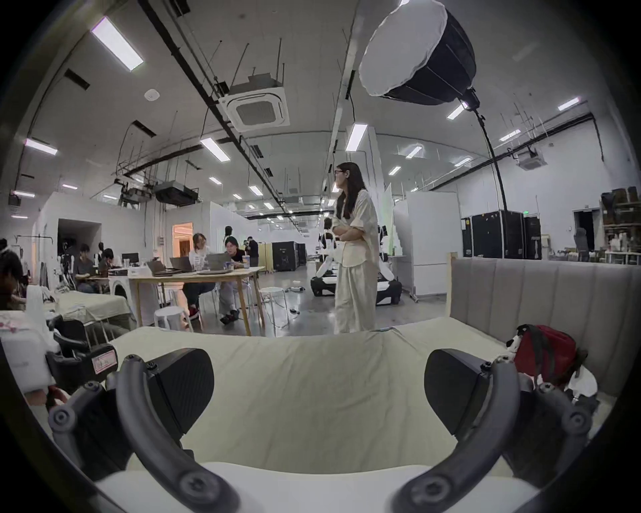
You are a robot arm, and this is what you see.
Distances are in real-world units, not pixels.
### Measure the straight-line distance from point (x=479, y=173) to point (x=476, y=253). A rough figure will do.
4.0 meters

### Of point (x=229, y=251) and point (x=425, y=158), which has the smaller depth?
point (x=229, y=251)

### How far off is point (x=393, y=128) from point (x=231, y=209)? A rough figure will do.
7.0 meters

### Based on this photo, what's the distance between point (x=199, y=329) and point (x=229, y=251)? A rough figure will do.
1.1 meters

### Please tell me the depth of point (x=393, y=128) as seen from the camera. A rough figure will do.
5.1 meters

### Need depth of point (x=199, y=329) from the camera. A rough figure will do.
2.0 meters

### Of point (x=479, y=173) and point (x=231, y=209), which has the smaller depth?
point (x=479, y=173)

